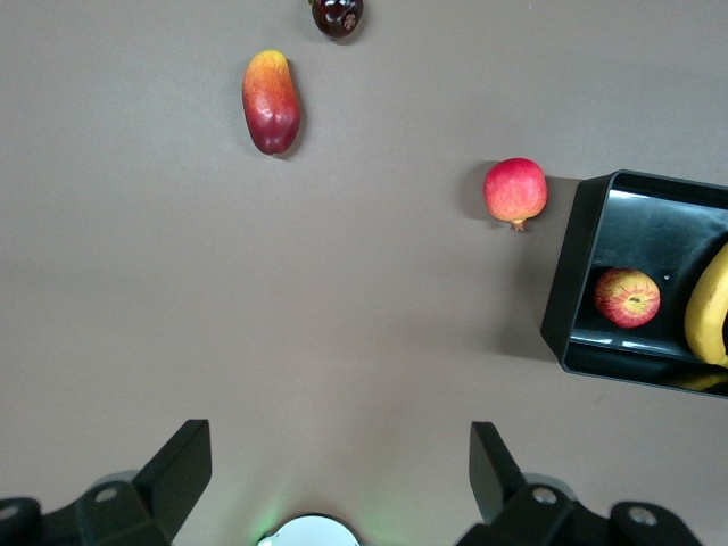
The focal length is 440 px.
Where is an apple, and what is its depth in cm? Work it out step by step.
Pixel: (627, 298)
Endpoints: (627, 269), (627, 328)
Size in the image = 328 - 269 = 59 px
Physical size ≈ 7.5 cm
Distance from the camera = focal length · physical size / size in the image = 440 · 7.5 / 59 = 55.9 cm
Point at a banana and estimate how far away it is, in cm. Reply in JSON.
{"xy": [708, 313], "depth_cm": 57.0}
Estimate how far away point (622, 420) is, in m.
0.649
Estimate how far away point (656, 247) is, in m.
0.595
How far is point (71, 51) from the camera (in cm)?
56.7
